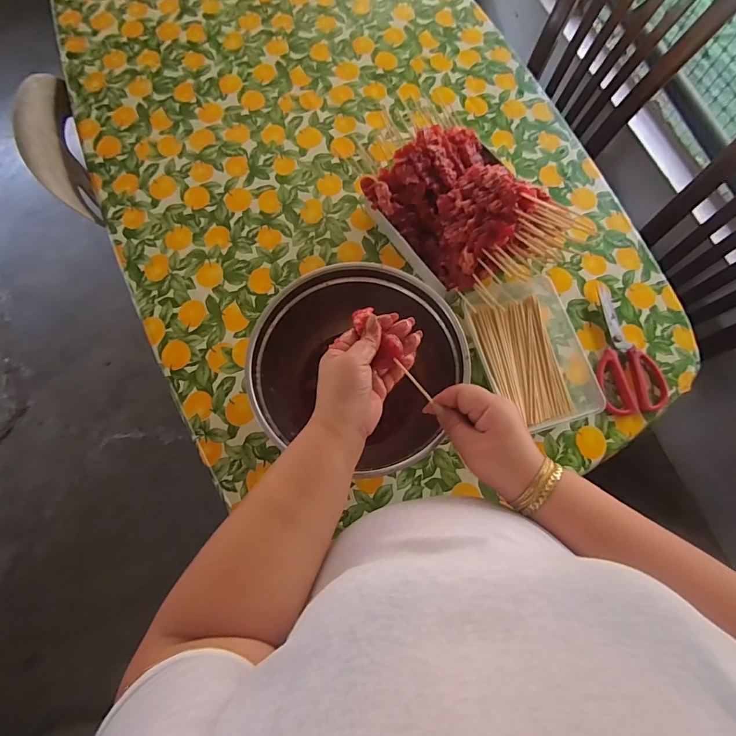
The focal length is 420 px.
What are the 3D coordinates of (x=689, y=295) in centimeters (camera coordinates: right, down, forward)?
(80.4, -18.2, 104.5)

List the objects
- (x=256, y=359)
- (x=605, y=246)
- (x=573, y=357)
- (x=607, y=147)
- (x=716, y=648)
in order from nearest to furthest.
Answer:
(x=716, y=648) → (x=256, y=359) → (x=573, y=357) → (x=605, y=246) → (x=607, y=147)

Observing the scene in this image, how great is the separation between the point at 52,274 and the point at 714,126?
2013mm

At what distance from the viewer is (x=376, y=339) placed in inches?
17.15

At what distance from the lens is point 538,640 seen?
202 millimetres

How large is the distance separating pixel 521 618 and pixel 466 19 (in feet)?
3.654

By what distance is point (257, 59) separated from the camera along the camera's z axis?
0.842m

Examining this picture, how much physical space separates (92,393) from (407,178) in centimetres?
124.0

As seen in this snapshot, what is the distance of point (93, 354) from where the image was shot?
1.358 m

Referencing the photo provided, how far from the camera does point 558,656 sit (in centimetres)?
19.4

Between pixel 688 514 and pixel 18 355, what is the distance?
2205 millimetres

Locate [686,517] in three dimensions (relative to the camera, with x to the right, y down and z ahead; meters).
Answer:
(1.011, 0.476, 1.327)

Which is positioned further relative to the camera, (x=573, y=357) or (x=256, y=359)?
(x=573, y=357)

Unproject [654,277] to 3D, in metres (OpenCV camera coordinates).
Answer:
(0.497, -0.157, 0.726)

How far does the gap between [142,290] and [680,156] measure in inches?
50.36

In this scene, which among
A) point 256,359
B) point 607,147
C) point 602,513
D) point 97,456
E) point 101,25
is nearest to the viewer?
point 602,513

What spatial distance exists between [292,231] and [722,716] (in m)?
0.734

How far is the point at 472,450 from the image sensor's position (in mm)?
393

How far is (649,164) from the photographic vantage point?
106.7 cm

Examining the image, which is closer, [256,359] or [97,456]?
[256,359]

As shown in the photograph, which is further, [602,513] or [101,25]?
[101,25]

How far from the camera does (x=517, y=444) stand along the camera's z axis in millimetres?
388

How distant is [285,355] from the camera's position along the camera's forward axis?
1.958 ft
